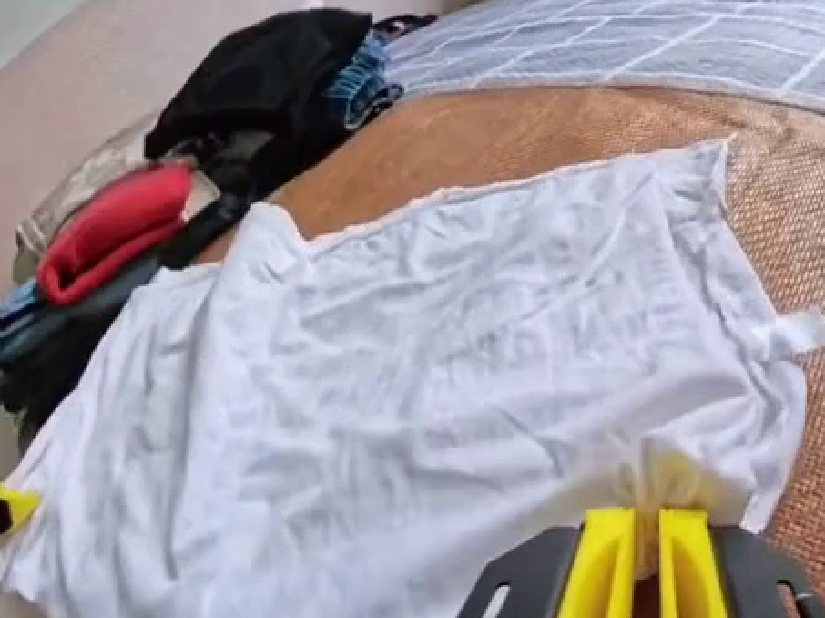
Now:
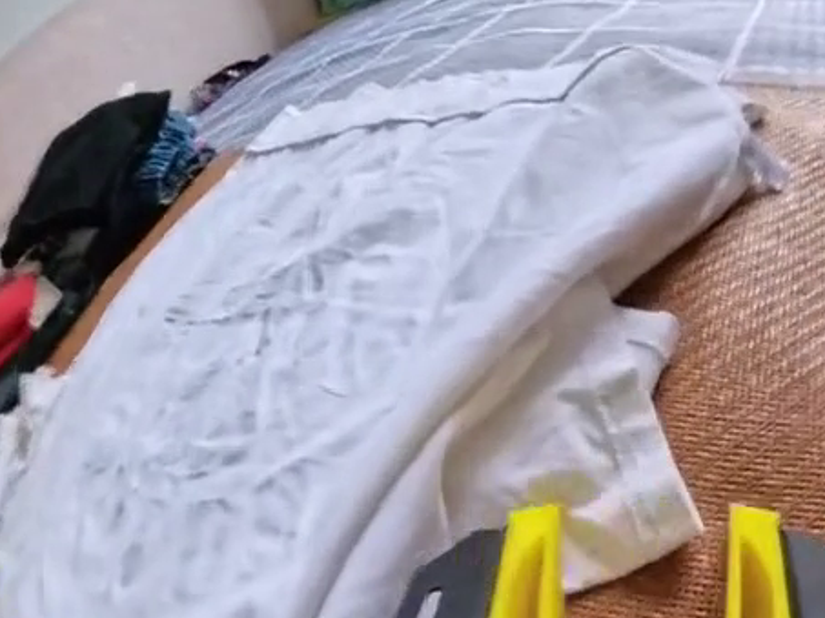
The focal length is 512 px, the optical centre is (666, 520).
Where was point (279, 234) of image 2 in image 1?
[515, 186]
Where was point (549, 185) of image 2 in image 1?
out of view
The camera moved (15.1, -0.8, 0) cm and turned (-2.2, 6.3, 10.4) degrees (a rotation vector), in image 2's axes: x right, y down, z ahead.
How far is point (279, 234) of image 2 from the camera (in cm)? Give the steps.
Same point in image 1: (515, 186)
Lens distortion: too large to triangulate
Depth: about 39.0 cm
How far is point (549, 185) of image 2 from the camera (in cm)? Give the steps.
Same point in image 1: out of view, so can't triangulate
Depth: about 37.0 cm
